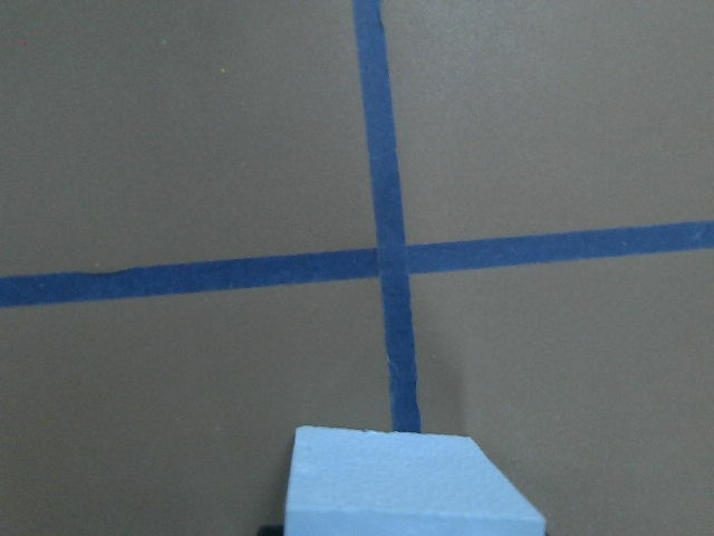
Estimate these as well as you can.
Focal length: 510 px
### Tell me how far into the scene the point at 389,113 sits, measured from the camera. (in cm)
17.6 centimetres

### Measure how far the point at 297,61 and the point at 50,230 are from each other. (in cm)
9.9 centimetres

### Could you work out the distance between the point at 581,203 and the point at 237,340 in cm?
12.8 centimetres

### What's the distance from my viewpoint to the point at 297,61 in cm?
17.4 centimetres

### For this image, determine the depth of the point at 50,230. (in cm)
16.9 centimetres

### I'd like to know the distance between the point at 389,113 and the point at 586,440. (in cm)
13.2 centimetres

